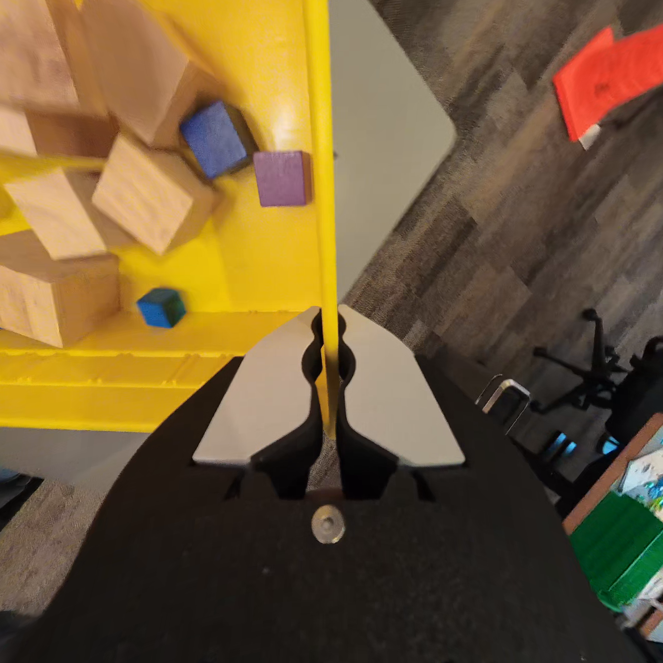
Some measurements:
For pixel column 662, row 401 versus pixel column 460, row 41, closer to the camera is pixel column 460, row 41.
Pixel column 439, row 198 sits 118.1 cm from the camera.
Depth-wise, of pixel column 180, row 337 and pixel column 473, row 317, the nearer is pixel column 180, row 337.
